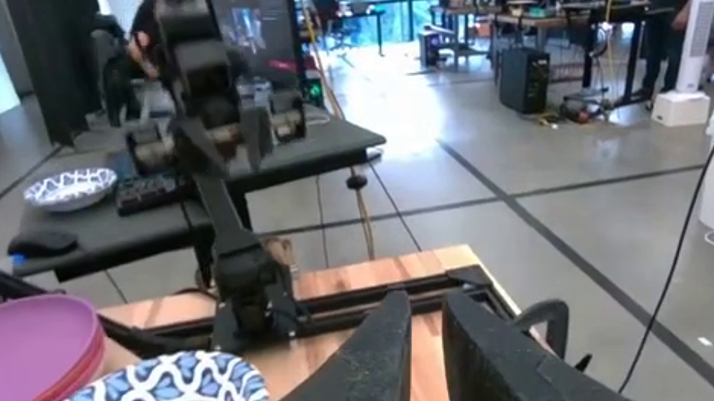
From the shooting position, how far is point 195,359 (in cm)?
42.1

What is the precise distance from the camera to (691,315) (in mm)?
1947

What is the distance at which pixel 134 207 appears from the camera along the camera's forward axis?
107.5 centimetres

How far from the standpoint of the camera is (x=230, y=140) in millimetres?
532

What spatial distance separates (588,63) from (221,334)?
15.939ft

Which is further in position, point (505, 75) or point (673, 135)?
point (505, 75)

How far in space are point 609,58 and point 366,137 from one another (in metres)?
4.508

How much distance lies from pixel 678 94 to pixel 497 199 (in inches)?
92.48

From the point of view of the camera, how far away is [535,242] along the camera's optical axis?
8.460ft

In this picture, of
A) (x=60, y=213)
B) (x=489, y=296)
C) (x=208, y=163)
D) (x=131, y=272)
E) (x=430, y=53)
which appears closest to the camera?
(x=208, y=163)

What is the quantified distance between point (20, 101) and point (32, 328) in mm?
6302

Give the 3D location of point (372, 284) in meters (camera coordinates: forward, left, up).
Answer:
(0.853, -0.029, -0.146)

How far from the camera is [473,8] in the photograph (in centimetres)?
539.3

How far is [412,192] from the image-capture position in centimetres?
333.5

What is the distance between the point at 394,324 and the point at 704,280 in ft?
8.626

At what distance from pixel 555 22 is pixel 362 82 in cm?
218.9

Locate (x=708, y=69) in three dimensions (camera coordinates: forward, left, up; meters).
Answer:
(4.584, -3.372, 1.261)

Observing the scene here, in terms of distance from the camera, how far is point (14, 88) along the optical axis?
212.86 inches

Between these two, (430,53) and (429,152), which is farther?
(430,53)

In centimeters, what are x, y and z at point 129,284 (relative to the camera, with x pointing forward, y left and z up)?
(236.3, 106.4, -39.8)

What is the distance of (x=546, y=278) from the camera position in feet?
7.463

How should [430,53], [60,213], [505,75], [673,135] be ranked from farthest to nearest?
[430,53] → [505,75] → [673,135] → [60,213]

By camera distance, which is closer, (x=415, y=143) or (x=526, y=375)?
(x=526, y=375)
